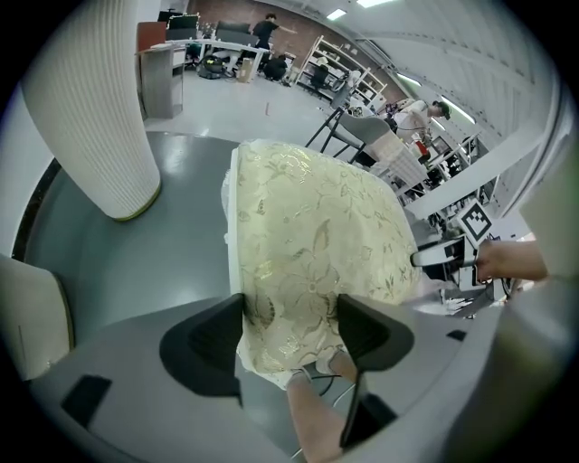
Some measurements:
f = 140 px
<question>Tell me the distance between the spot at pixel (213, 152) and the stool located at (308, 263). Answer in millimetres. Reply in plain English.</question>
<answer>The spot at pixel (213, 152) and the stool located at (308, 263) sit about 783 millimeters from each other.</answer>
<question>Which is further off, the stool located at (308, 263) or the spot at pixel (385, 139)? Reply in plain English.</question>
<answer>Measured from the camera, the farther of the stool located at (308, 263) and the spot at pixel (385, 139) is the spot at pixel (385, 139).</answer>
<question>Give me the depth of the spot at pixel (213, 152). Answer in millimetres. Reply in plain English.</question>
<answer>The spot at pixel (213, 152) has a depth from the camera of 595 millimeters.</answer>
<question>Compared with the spot at pixel (210, 270), is the spot at pixel (354, 108) farther from the camera? Write 1 for yes and 0 for no.</question>
<answer>1</answer>
<question>How far is it from the spot at pixel (354, 108) over to the spot at pixel (330, 183)? Answer in millimetres. Reply in plain English.</question>
<answer>The spot at pixel (354, 108) and the spot at pixel (330, 183) are 4182 millimeters apart.</answer>
